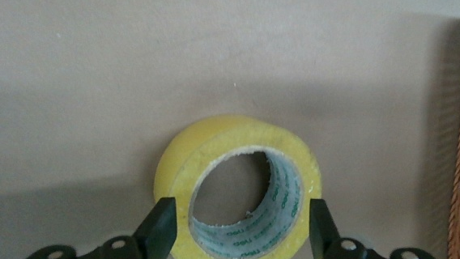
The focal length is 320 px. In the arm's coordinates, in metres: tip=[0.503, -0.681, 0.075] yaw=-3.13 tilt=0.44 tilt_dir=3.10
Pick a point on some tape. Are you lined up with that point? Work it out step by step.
Tape: pixel (239, 204)
Spot straight below the gripper: (203, 178)
Gap right in the picture ≈ 0.028 m
Gap up in the picture ≈ -0.026 m
Picture right, in the arm's axes = (cos(yaw), sin(yaw)) = (cos(-3.13), sin(-3.13)) = (-1.000, -0.012)
Picture up, in the arm's axes = (-sin(yaw), cos(yaw)) = (0.012, -1.000)
Move = gap right × picture right + gap up × picture up = 0.028 × (-1.000, -0.012) + (-0.026) × (0.012, -1.000) = (-0.028, 0.026) m
New position = tip + move = (0.503, -0.681) + (-0.028, 0.026) = (0.475, -0.655) m
Distance to move = √((-0.028)² + 0.026²) = 0.038 m
Lined up (within 0.02 m)? 0.038 ≥ 0.02, so no
